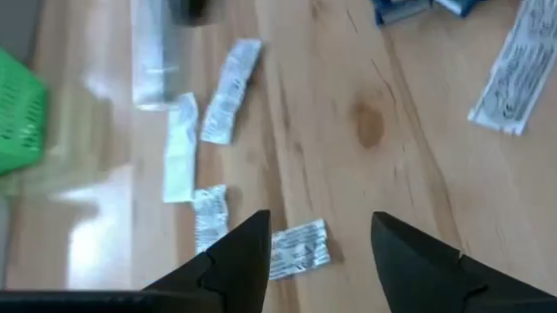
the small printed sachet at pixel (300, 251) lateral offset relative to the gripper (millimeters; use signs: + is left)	6
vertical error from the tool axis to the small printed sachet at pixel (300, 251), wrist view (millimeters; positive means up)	-59
